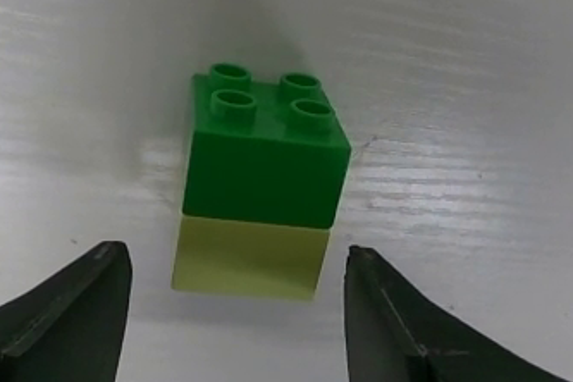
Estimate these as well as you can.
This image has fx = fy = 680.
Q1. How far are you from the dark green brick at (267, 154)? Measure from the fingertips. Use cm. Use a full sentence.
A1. Measured at the fingertips, my distance to the dark green brick at (267, 154) is 3.3cm.

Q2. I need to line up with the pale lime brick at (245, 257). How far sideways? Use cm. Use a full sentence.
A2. The left/right gap between the gripper fingers and the pale lime brick at (245, 257) measures 0.5cm to the right.

